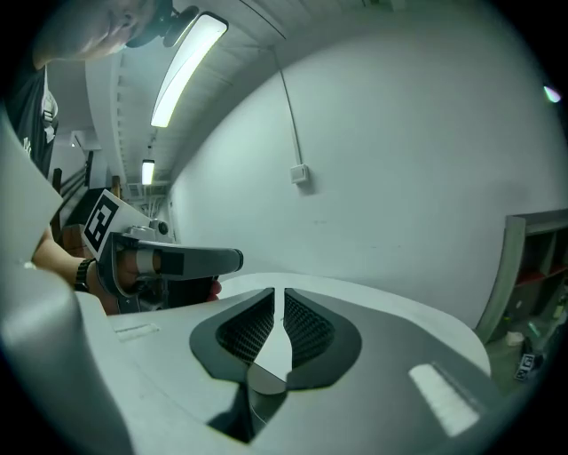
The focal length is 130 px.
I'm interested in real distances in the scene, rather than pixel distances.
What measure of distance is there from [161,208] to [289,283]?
4884 millimetres

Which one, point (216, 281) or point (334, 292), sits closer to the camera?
point (216, 281)

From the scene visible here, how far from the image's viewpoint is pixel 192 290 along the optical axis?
0.124m

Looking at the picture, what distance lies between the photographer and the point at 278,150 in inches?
30.28

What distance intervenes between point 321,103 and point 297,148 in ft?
0.942

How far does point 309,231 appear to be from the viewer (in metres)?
0.731

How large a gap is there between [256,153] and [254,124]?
233 mm

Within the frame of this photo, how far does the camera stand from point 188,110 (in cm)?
117.2

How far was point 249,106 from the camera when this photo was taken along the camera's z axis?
0.852m

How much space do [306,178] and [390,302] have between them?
26.14 inches

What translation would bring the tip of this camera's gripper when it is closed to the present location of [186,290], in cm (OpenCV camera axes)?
(-9.5, 2.0, 1.4)

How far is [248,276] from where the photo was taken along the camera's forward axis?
844 millimetres

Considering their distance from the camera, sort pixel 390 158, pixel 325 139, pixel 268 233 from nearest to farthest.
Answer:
pixel 390 158, pixel 325 139, pixel 268 233

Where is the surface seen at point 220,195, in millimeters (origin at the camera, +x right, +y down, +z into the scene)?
(-579, -272, 1230)

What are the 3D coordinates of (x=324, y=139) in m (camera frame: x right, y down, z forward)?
(0.224, -0.423, 0.595)

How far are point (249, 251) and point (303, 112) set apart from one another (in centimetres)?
103.7

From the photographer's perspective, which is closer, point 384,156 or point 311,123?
point 384,156

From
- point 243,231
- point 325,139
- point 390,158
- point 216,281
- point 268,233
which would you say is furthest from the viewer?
point 243,231

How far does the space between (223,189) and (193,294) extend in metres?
1.215

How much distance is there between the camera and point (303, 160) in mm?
683

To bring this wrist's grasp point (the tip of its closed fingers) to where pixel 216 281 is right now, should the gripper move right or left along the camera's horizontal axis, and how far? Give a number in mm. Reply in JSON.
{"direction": "left", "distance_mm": 69}

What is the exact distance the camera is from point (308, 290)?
0.607 metres

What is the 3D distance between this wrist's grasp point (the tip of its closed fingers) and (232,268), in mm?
46

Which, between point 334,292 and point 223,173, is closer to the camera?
point 334,292

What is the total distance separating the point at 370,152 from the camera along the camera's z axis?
485 millimetres

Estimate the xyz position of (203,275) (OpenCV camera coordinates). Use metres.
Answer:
(-0.069, 0.048, 0.108)

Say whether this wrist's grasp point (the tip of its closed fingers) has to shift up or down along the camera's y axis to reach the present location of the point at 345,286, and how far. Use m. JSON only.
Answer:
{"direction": "down", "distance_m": 0.252}
